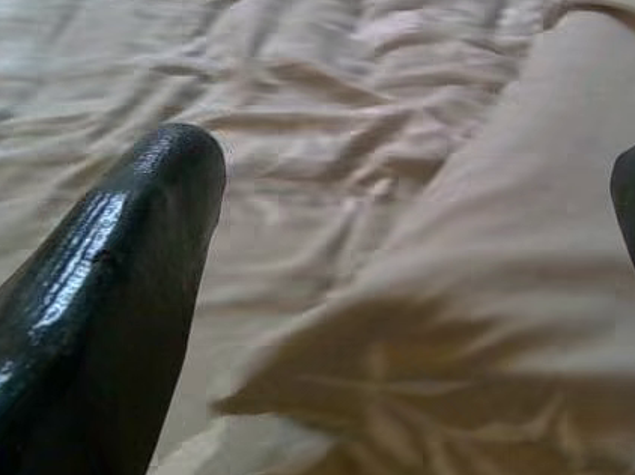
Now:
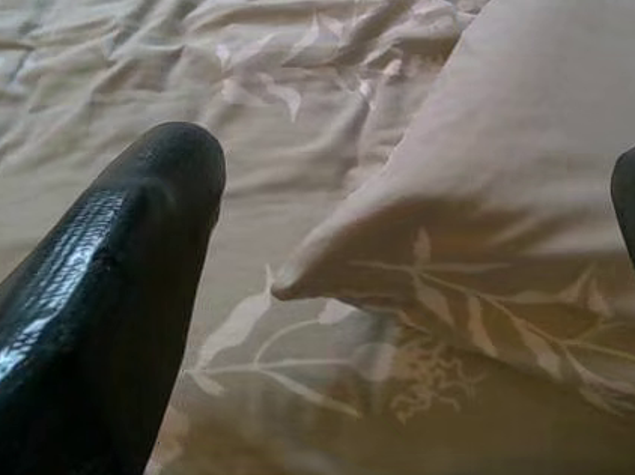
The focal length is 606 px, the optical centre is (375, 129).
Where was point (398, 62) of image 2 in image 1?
[386, 182]
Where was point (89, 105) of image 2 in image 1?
[49, 200]
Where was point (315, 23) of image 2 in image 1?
[303, 135]
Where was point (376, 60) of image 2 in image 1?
[364, 178]
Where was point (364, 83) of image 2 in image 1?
[349, 201]
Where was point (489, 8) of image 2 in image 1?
[480, 130]
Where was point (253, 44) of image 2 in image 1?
[236, 151]
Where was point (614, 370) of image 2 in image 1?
out of view
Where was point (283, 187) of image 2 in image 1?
[251, 305]
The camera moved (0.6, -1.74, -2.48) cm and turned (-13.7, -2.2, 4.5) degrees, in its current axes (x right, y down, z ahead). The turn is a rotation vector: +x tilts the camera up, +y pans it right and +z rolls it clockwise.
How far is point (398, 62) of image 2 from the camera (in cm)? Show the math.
Match in image 1: (386, 182)
Lens distortion: small
Corrected for the turn = (386, 182) rotated by (13.7, 2.2, -4.5) degrees = (408, 34)
Parallax in y = 34 - 62 = -28 px
Pixels from centre = 34 - 129 = -95 px
Depth = (focal length · move down - pixels from centre · move ahead) / parallax = (606 · (-1.74) - (-95) · (-2.48)) / (-28) = (-1054.44 - 235.6) / (-28) = -1290.04 / (-28) = 46.1 cm
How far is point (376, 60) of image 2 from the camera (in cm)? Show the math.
Match in image 1: (364, 178)
Lens distortion: small
Corrected for the turn = (364, 178) rotated by (13.7, 2.2, -4.5) degrees = (386, 32)
Parallax in y = 32 - 60 = -28 px
Pixels from centre = 32 - 129 = -97 px
Depth = (focal length · move down - pixels from centre · move ahead) / parallax = (606 · (-1.74) - (-97) · (-2.48)) / (-28) = (-1054.44 - 240.56) / (-28) = -1295 / (-28) = 46.2 cm
